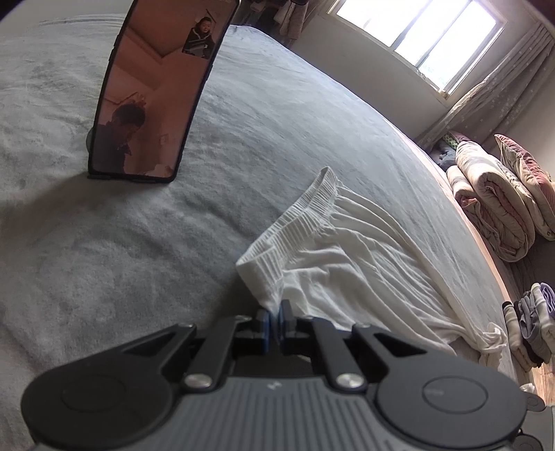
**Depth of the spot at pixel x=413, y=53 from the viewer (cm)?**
172.2 centimeters.

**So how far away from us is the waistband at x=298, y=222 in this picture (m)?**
0.208 meters.

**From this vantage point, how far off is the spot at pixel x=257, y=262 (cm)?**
16.0 centimeters.

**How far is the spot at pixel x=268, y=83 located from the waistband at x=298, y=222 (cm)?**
45.9 centimeters.

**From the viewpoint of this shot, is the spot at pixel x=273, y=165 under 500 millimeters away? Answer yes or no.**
Yes.

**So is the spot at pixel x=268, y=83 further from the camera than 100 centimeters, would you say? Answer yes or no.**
No.

